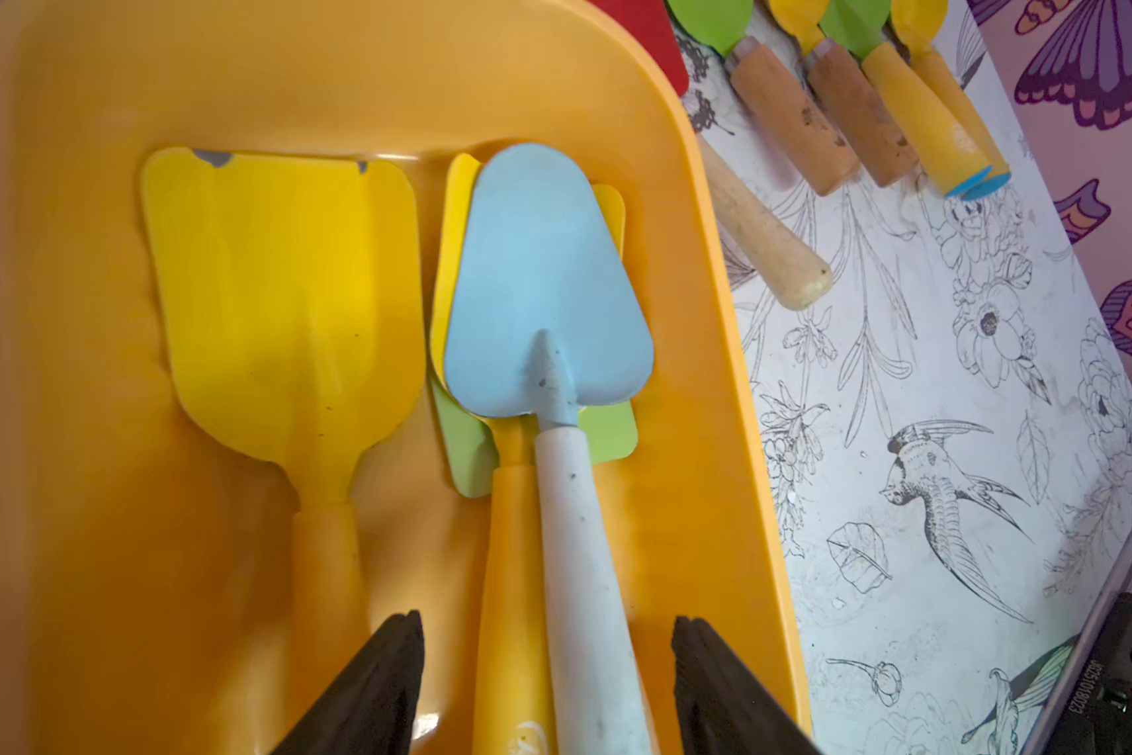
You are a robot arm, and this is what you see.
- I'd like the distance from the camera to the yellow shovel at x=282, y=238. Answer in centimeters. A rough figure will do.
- 13cm
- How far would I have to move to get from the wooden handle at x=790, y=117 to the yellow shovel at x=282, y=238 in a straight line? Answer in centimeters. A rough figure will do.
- 23cm
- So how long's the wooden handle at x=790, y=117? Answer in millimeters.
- 88mm
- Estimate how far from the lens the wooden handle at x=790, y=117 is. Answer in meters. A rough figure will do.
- 0.22m
